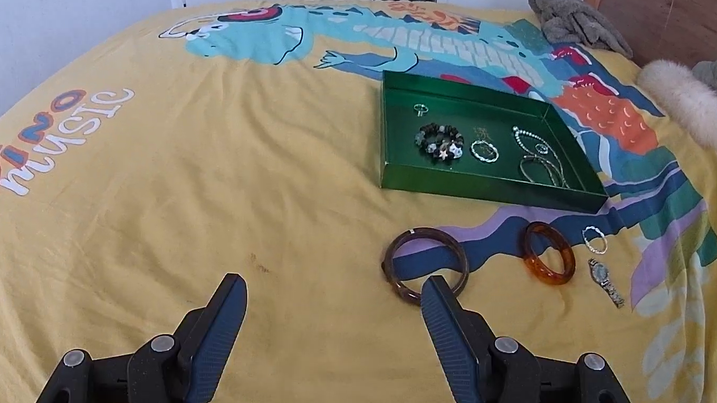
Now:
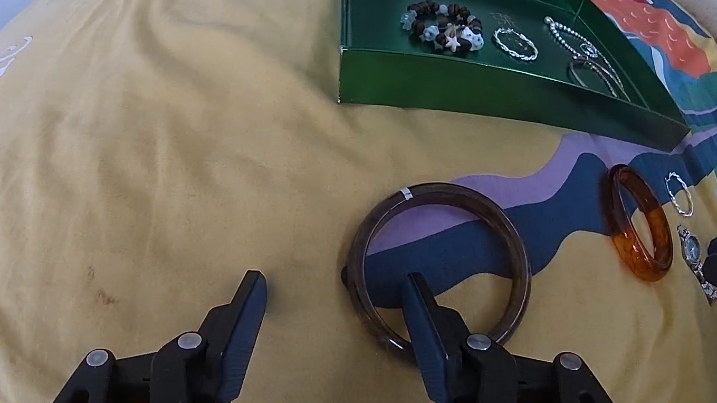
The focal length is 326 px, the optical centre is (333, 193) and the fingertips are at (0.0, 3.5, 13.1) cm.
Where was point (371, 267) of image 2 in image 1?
[396, 263]
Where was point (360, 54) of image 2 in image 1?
[393, 166]
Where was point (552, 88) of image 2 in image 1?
[500, 182]
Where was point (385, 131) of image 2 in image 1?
[402, 203]
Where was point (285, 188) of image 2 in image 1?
[355, 227]
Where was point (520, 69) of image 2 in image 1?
[481, 172]
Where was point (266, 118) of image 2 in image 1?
[342, 192]
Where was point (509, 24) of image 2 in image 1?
[484, 135]
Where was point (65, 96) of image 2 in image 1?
[197, 155]
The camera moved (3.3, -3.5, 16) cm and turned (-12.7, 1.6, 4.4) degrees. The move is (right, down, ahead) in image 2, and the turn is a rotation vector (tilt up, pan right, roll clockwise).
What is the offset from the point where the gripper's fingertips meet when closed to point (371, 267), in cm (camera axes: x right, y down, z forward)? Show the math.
Match in image 1: (396, 263)
Lens distortion: small
With the camera's turn undone = (396, 263) rotated by (12.7, -1.6, -4.4) degrees = (388, 185)
Disparity in y = 185 - 267 = -82 px
Pixels from centre = 185 - 193 = -8 px
Depth = (focal length × move down - pixels from centre × move ahead) / disparity = (326 × (-3.5) - (-8) × 16) / (-82) = (-1141 - (-128)) / (-82) = -1013 / (-82) = 12.4 cm
Right of the camera = (x - centre x) × depth / focal length = (371 - 333) × 12.4 / 326 = 1.4 cm
Down from the camera = (y - centre y) × depth / focal length = (267 - 193) × 12.4 / 326 = 2.8 cm
From the fingertips = (right, down, depth) - fingertips = (1.4, 2.8, 12.4) - (0.0, 3.5, 13.1) = (1.4, -0.7, -0.7) cm
Between the fingers? yes
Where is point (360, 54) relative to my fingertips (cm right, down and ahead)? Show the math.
Match in image 1: (393, 166)
Lens distortion: too large to triangulate
Depth by eye ≈ 14.1 cm
Right of the camera ≈ 1.2 cm
Down from the camera ≈ -6.5 cm
From the fingertips = (right, down, depth) - fingertips = (1.2, -6.5, 14.1) - (0.0, 3.5, 13.1) = (1.2, -10.0, 1.0) cm
Between the fingers? no
